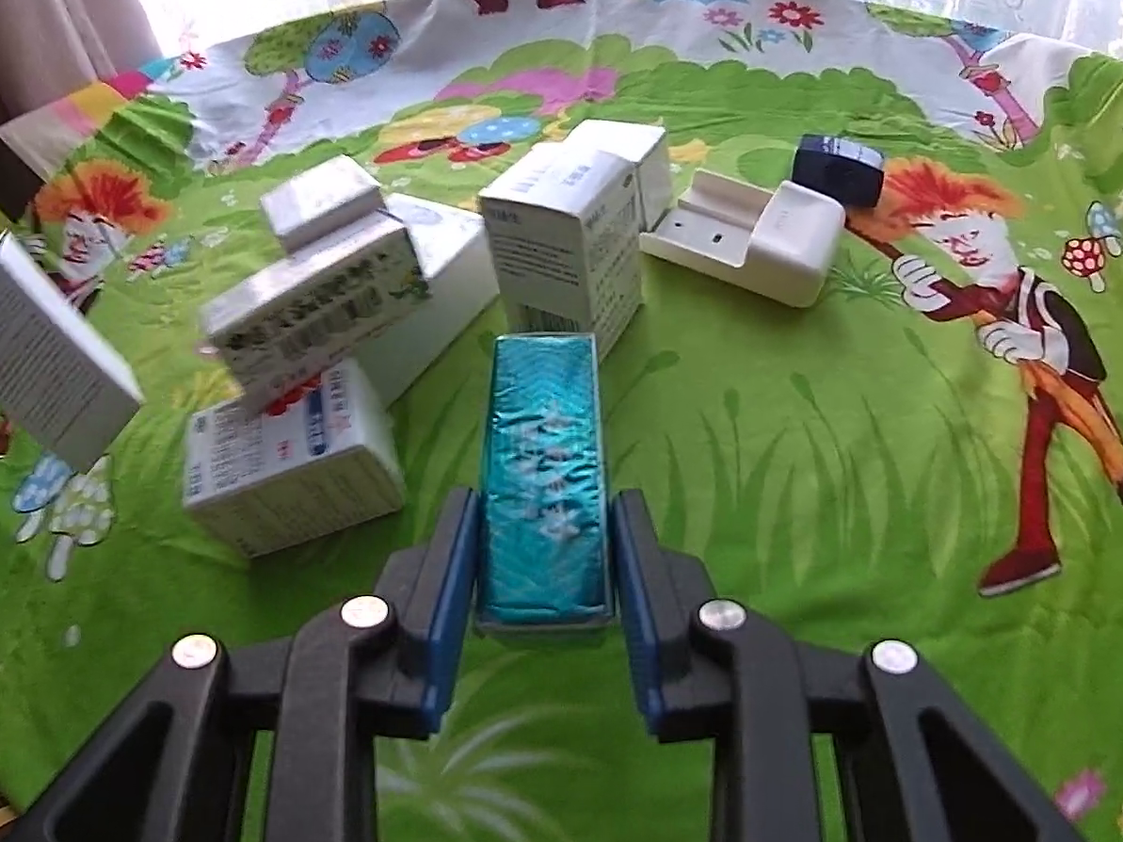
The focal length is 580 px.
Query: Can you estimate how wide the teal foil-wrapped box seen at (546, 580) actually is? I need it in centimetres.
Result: It's about 2.5 cm across.
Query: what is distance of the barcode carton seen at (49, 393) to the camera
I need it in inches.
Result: I'd estimate 5.6 in.
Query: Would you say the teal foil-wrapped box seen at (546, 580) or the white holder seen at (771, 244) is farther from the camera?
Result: The farther one is the white holder.
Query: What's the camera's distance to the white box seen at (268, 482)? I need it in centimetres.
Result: Close to 15.9 cm.
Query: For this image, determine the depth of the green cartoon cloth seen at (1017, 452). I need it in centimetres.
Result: It's about 16.2 cm away.
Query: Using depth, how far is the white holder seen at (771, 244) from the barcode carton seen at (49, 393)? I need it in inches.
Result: It's about 10.8 in.
